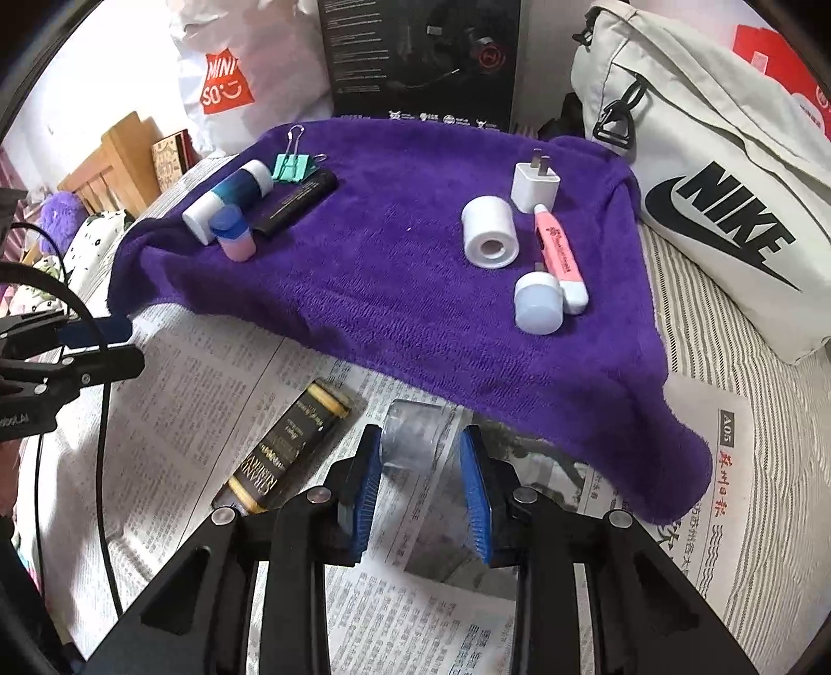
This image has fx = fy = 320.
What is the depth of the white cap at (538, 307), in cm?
14.5
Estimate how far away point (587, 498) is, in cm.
11.1
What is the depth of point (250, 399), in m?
0.139
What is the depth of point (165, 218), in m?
0.172
